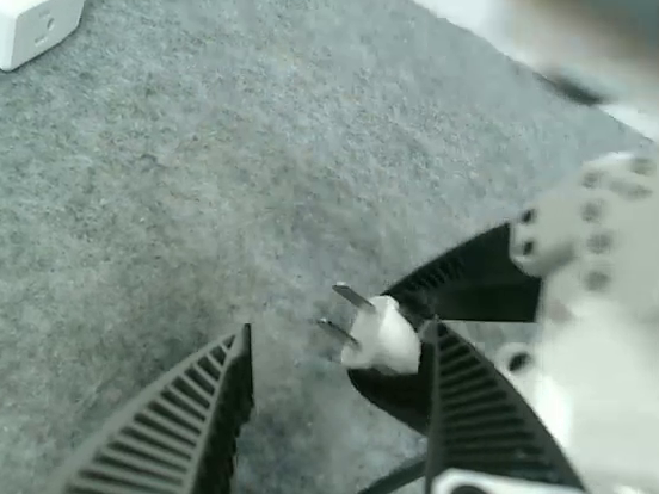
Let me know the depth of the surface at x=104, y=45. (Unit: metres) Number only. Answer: 0.191
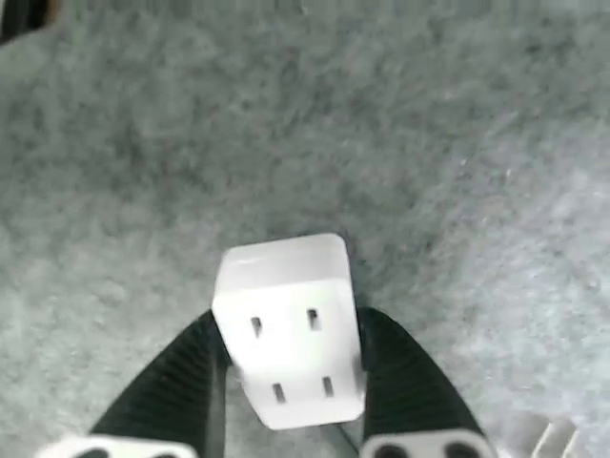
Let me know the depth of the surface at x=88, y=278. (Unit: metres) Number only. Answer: 0.123
